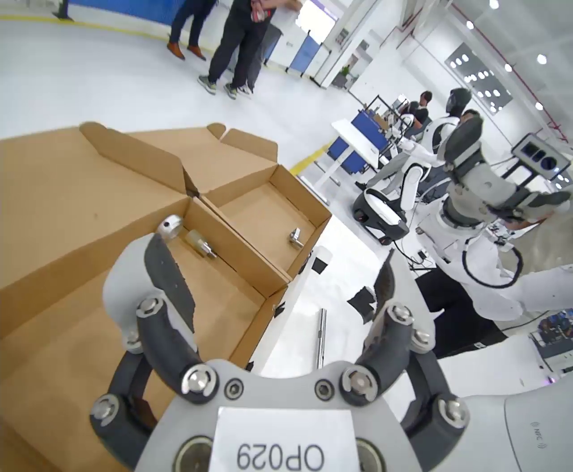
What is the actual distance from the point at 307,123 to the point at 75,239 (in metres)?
4.067

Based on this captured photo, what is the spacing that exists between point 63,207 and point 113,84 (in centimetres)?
189.3

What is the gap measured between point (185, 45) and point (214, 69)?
40.39 inches

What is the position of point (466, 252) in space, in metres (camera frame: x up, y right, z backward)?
(-0.024, 0.363, -0.396)

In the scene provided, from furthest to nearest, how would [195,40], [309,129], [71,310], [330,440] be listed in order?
1. [309,129]
2. [195,40]
3. [71,310]
4. [330,440]

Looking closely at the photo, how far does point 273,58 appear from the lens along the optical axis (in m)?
4.225

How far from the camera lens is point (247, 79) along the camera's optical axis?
2.585 meters

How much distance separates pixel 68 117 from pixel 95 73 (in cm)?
62.7

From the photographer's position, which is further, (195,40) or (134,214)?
(195,40)

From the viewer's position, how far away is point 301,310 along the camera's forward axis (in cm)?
41.9

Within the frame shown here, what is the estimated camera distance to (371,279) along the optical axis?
2.156 ft

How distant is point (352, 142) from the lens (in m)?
1.895

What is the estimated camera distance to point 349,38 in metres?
4.489

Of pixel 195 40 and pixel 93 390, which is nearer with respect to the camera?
pixel 93 390

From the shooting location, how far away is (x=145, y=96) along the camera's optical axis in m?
1.586

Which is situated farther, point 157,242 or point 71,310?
point 71,310

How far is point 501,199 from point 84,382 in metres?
0.512

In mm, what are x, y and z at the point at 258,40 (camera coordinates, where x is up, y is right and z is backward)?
(2048, -203, -2098)

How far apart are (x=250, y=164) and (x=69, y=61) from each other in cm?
197.4

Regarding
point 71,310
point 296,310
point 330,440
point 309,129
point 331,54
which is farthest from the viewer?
point 331,54

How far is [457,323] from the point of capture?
837mm

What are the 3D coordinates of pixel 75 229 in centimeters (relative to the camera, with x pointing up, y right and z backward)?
(1.2, -22.4, -22.6)

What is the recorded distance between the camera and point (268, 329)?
26.7cm
